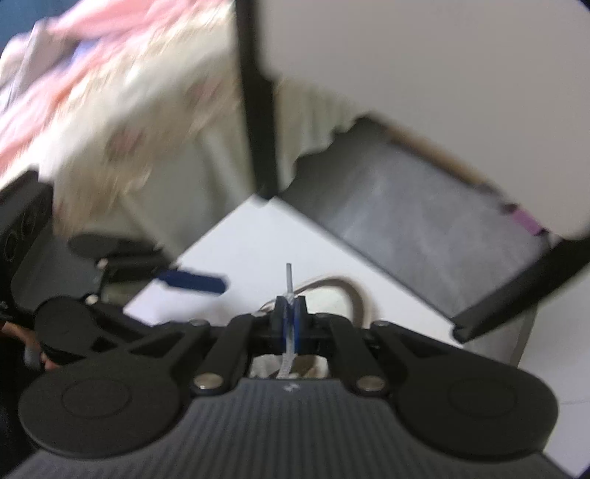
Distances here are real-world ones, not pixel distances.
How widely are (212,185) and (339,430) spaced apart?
51.0 centimetres

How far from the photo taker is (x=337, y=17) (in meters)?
0.124

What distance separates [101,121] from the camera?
298 mm

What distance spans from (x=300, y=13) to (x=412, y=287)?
724 millimetres

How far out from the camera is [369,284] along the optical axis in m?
0.311

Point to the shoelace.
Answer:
(288, 353)

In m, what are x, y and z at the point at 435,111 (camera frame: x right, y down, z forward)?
(0.084, -0.072, 0.130)

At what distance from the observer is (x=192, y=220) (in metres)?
0.523

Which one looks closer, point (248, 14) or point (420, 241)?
point (248, 14)

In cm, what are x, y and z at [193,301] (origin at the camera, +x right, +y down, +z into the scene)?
(-11.6, 7.8, 31.4)

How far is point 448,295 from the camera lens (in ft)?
2.249

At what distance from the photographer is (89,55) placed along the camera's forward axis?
0.385m

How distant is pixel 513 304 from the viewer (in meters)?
0.178

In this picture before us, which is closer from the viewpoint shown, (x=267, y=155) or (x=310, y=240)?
(x=267, y=155)

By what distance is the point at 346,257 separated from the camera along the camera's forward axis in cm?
33.2

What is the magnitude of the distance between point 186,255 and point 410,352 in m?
0.325

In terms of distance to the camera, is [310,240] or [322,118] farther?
[322,118]

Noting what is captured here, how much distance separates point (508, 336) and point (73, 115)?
1.144 meters
